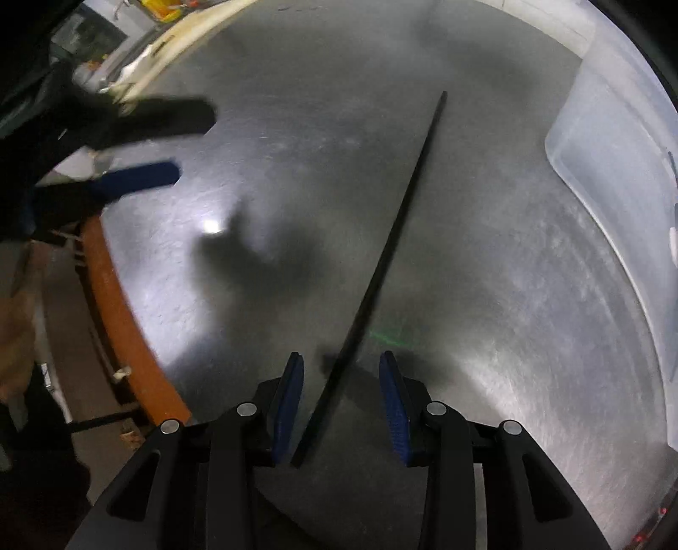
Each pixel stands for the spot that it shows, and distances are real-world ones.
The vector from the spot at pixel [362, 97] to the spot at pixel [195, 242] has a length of 152 millimeters.
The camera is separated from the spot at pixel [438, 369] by 118 millimeters.
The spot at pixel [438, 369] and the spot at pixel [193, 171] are 207 millimeters apart.
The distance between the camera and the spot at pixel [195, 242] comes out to 150 millimeters.
